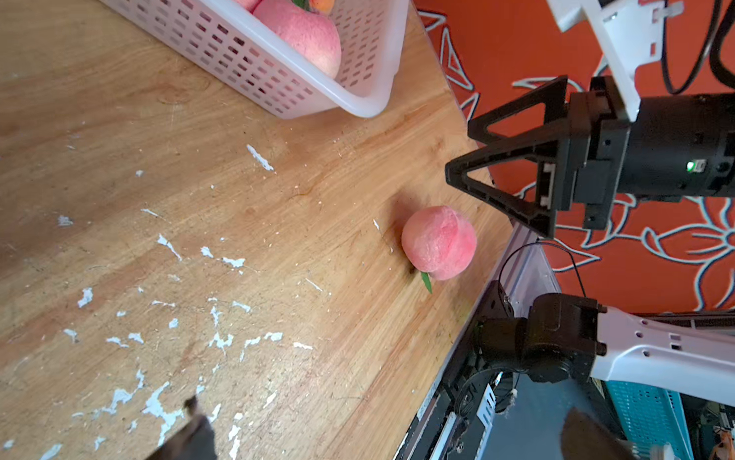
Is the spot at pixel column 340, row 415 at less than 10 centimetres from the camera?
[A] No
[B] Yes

A

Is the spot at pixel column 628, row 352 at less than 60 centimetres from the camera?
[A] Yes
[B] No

A

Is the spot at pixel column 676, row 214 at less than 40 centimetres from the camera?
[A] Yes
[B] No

B

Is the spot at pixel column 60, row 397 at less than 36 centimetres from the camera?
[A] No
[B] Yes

B

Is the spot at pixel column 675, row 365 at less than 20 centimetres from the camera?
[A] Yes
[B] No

B

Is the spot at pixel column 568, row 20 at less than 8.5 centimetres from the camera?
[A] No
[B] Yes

A

